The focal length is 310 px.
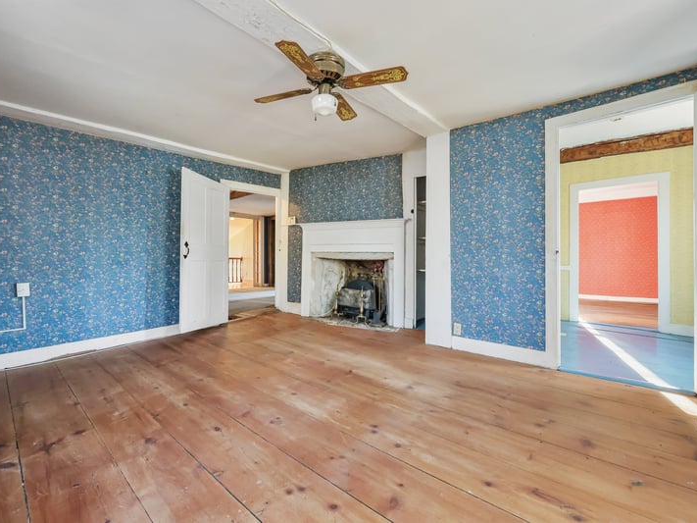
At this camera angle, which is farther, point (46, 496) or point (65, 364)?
point (65, 364)

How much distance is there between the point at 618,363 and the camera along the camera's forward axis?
2970mm

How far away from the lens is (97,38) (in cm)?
182

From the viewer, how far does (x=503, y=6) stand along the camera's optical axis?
66.5 inches

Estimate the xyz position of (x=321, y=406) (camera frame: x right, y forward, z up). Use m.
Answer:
(-0.18, 2.01, -0.94)

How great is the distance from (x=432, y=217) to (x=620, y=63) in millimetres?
1797

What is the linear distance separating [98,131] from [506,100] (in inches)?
155

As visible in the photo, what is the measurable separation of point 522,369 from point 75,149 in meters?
4.76

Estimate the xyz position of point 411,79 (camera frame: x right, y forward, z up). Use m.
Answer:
(0.47, 2.39, 1.37)

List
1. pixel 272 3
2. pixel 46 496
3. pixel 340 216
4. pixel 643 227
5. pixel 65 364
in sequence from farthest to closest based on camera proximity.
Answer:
pixel 643 227 > pixel 340 216 > pixel 65 364 > pixel 272 3 > pixel 46 496

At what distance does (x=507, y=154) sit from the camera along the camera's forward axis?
3.08 m

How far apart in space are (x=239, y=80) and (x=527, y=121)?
2555 mm

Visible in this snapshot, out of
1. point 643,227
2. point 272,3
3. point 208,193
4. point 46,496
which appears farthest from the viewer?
point 643,227

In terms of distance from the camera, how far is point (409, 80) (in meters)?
2.40

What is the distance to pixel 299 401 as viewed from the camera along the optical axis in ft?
6.80

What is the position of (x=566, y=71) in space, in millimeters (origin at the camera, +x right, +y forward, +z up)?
(1547, 2320, 1358)

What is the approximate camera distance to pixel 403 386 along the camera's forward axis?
7.78ft

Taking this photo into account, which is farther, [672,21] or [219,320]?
[219,320]

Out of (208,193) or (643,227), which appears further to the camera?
(643,227)

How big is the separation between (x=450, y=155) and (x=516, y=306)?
5.51 ft

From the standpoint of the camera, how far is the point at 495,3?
5.47 feet

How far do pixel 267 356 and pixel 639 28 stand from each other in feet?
11.5

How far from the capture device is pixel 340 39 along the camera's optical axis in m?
1.90
